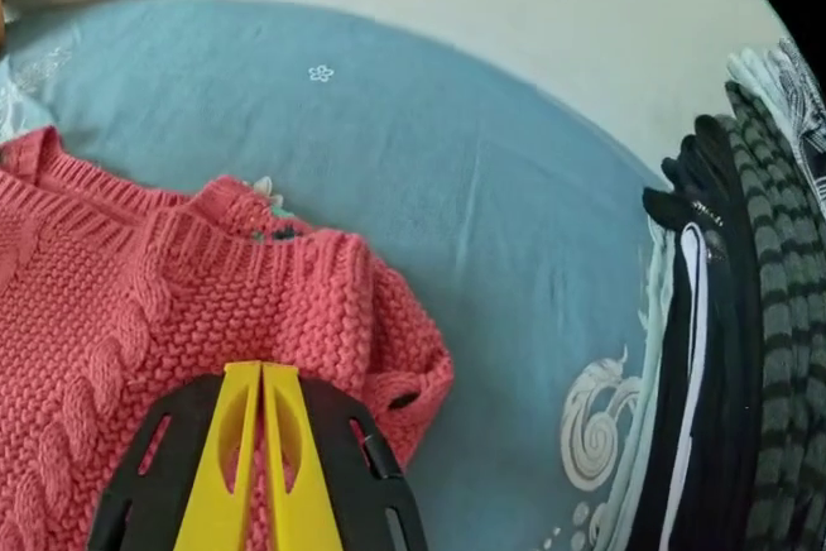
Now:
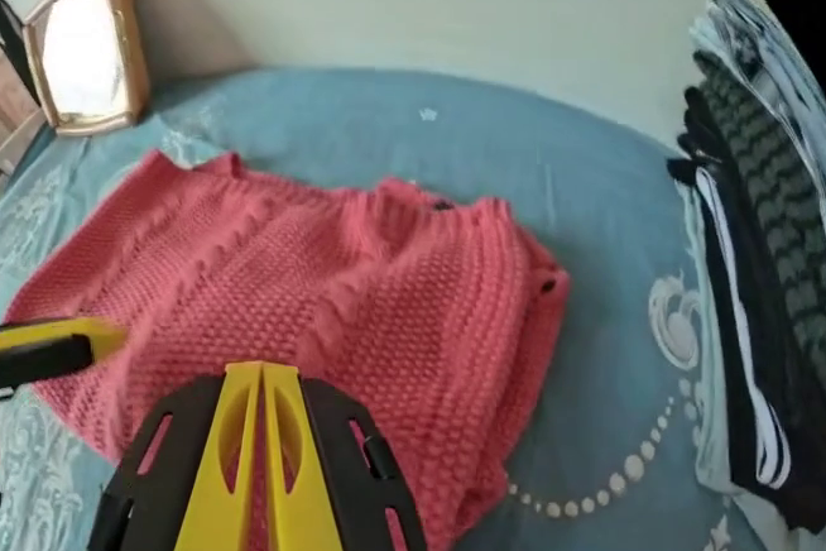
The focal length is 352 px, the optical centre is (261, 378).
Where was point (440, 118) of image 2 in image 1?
[336, 81]
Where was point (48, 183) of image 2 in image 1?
out of view
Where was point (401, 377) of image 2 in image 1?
hidden
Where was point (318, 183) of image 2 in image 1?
[137, 177]
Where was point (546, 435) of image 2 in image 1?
out of view
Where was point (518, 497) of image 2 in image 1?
out of view
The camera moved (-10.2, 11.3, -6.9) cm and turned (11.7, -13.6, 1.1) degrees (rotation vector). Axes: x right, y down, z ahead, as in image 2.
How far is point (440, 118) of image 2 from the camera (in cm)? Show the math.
Match in image 1: (336, 81)
Lens distortion: too large to triangulate
Depth by eye ~ 33.8 cm
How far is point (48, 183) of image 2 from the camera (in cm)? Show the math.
Match in image 1: out of view, so can't triangulate
Depth by eye ~ 64.2 cm
